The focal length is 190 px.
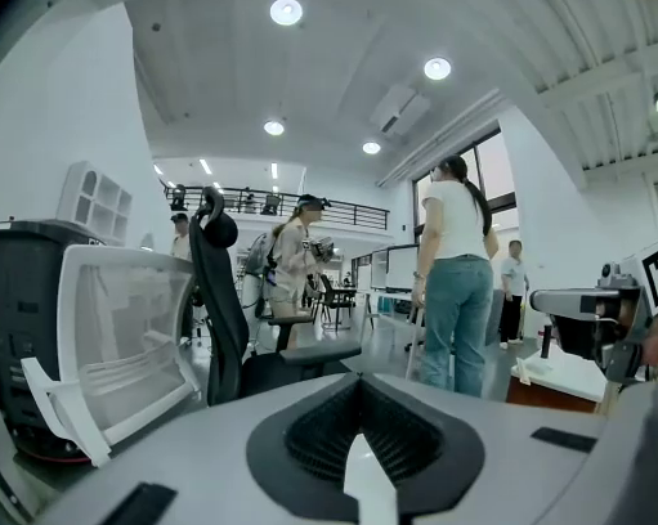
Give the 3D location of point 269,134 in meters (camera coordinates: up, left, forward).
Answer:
(3.603, 1.738, 5.011)

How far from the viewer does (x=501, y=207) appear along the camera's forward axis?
3190 mm

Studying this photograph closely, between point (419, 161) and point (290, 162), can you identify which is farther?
point (290, 162)

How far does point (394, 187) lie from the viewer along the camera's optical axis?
6397mm

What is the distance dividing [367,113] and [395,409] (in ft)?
19.268

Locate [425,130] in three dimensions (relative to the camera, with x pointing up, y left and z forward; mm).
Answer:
(3721, -2521, 4443)

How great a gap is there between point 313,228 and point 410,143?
392.4 cm

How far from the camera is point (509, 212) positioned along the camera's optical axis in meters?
3.079

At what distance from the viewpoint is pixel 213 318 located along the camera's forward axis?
530 mm

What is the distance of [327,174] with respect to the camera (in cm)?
615.2

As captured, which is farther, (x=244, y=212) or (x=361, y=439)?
(x=244, y=212)

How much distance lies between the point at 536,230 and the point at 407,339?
2965 mm

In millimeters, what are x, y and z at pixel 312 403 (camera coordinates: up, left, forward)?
(-56, 8, 67)

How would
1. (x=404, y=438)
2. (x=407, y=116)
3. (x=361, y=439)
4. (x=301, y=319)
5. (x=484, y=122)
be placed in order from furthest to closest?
(x=407, y=116) → (x=484, y=122) → (x=301, y=319) → (x=361, y=439) → (x=404, y=438)

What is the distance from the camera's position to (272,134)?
5023 mm

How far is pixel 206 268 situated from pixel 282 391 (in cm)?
55.3

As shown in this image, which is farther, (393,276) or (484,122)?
(484,122)

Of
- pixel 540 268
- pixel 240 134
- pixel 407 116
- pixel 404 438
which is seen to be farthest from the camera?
pixel 240 134

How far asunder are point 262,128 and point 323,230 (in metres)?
3.442

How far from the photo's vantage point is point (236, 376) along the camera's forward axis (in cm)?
51.1

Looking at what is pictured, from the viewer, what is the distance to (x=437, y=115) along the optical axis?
13.117 ft

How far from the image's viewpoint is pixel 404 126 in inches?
171.40

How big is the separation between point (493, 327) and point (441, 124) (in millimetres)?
5273
